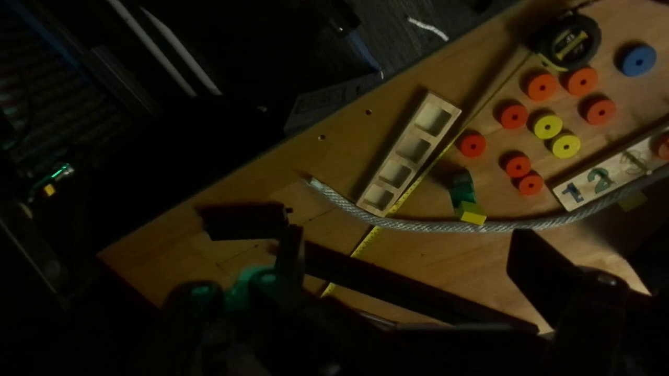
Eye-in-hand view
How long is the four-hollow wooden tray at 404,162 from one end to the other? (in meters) 0.219m.
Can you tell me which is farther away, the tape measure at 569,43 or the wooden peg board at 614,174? The wooden peg board.
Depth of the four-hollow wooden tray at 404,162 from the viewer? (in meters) 0.588m.
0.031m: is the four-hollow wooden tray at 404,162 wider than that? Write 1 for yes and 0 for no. 1
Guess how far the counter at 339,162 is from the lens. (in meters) 0.615m.
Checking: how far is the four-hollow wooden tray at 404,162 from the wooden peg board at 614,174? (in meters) 0.298m.
